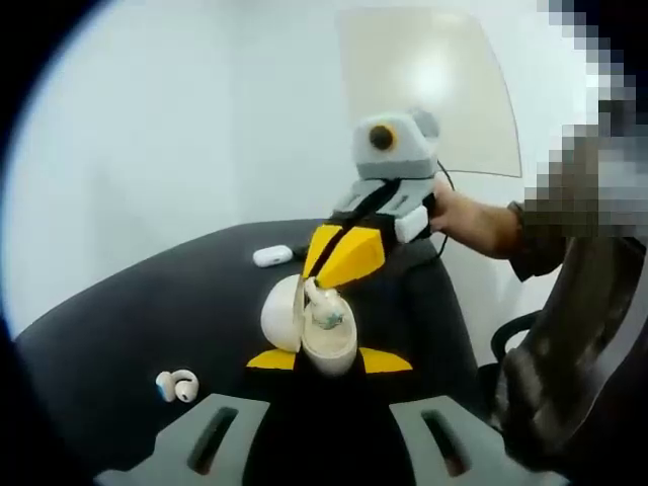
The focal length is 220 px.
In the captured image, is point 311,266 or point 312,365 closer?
point 312,365

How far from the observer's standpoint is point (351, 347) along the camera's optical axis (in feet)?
0.299

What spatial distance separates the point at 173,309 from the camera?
0.191 meters

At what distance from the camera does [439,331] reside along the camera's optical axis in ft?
0.440

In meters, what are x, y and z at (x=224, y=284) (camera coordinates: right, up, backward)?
(-0.138, -0.047, -0.256)

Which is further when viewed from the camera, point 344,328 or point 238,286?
point 238,286

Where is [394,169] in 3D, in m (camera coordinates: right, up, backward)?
(0.059, 0.071, -0.179)

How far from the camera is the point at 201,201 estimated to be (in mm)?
635

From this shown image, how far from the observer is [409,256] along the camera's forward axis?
29.0 cm

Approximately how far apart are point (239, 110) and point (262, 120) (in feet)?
0.438

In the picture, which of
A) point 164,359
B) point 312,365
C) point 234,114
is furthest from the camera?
point 234,114

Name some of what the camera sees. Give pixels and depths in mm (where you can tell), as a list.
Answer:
- closed case (271,256): 301 mm
- open white charging case (309,329): 99 mm
- black table (132,314)
- earphone (326,307): 103 mm

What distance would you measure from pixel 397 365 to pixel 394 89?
2.368 ft

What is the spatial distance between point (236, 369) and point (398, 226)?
0.148 meters

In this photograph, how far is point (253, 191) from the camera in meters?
0.770

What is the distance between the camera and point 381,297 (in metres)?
0.196

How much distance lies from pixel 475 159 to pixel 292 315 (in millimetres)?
705

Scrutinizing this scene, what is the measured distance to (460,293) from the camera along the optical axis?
0.640 metres
